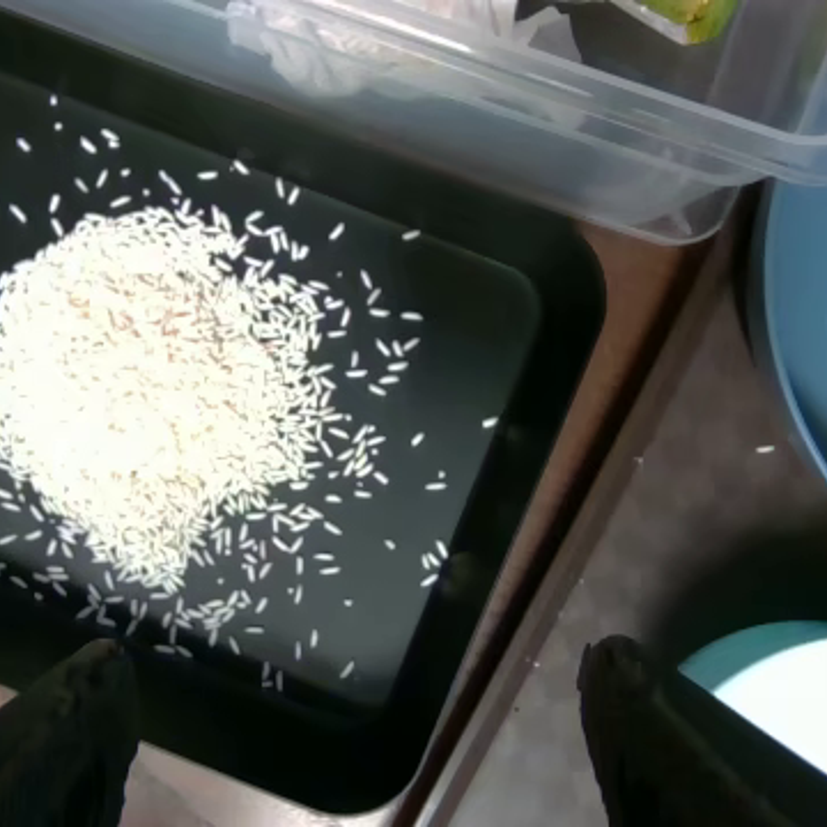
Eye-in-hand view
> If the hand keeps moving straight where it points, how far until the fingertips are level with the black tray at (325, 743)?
The black tray at (325, 743): 10.9 cm.
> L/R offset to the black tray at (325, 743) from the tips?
Roughly 0.9 cm to the left for the black tray at (325, 743).
